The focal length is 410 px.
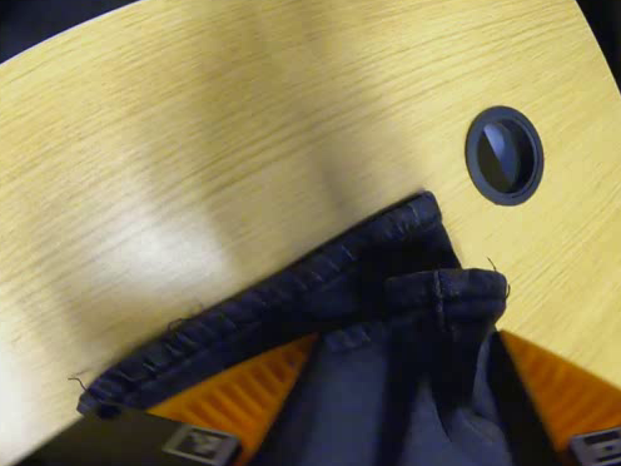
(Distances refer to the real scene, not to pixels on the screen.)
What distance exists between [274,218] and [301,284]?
0.031 m

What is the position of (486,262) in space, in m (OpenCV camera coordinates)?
(0.088, 0.019, 0.190)

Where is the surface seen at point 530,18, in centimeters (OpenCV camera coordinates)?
(13.2, -15.4, 19.0)

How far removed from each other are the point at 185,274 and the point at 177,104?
7.3cm

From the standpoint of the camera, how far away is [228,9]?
0.146 metres

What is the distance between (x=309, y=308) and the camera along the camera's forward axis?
159 millimetres

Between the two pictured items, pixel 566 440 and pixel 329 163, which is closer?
pixel 566 440

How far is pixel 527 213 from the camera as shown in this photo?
7.74 inches

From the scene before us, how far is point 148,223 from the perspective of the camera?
0.481 ft

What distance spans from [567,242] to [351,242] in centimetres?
14.6

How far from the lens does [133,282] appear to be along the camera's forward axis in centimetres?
14.6

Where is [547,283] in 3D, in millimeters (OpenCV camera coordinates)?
(136, 38, 205)

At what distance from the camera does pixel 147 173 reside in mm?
145

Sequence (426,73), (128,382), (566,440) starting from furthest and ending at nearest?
(426,73), (128,382), (566,440)

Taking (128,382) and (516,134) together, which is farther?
(516,134)

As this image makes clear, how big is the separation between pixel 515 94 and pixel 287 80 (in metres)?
0.130

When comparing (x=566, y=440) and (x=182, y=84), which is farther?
(x=182, y=84)

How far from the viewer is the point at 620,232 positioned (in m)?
0.227

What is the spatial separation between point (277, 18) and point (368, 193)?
3.82 inches

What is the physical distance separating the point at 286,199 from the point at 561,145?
0.560 ft

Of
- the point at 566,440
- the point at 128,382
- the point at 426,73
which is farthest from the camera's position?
the point at 426,73

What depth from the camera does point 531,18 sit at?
0.190 m

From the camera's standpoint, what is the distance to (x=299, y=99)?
158 mm
